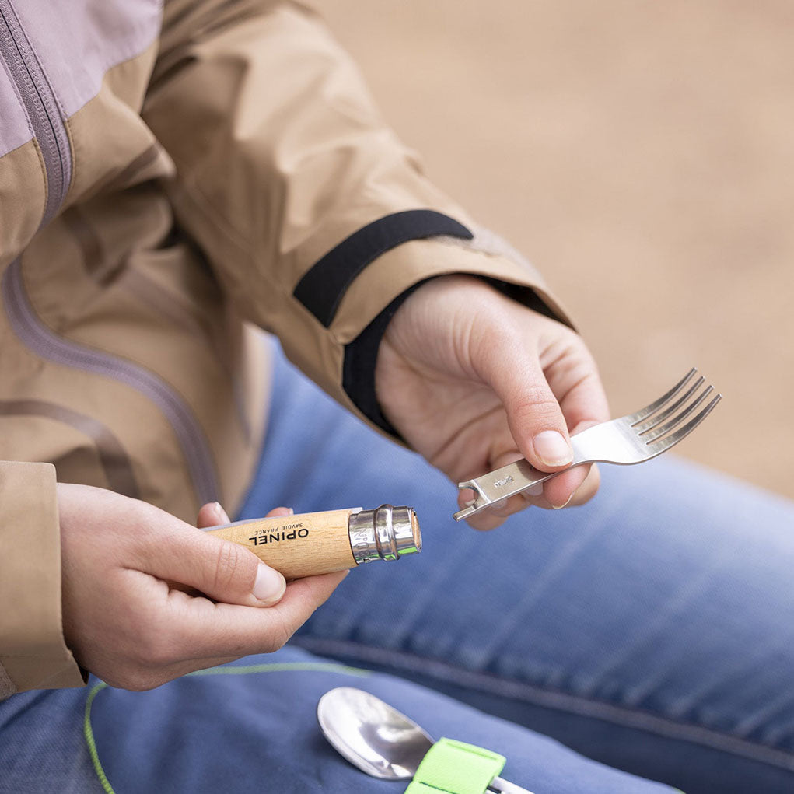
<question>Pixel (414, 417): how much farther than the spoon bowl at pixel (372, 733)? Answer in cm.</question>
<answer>8.7 cm</answer>
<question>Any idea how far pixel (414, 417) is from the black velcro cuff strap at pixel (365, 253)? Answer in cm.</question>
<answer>8.4 cm</answer>
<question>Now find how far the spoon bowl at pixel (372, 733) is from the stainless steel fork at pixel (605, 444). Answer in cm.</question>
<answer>15.7 cm</answer>
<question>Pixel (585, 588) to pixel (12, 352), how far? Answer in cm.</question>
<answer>29.7 cm</answer>
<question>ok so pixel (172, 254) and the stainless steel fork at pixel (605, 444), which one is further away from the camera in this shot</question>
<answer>Pixel (172, 254)</answer>
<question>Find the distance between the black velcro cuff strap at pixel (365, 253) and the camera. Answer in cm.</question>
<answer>63.3 cm</answer>
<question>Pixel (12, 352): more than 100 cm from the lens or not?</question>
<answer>No</answer>
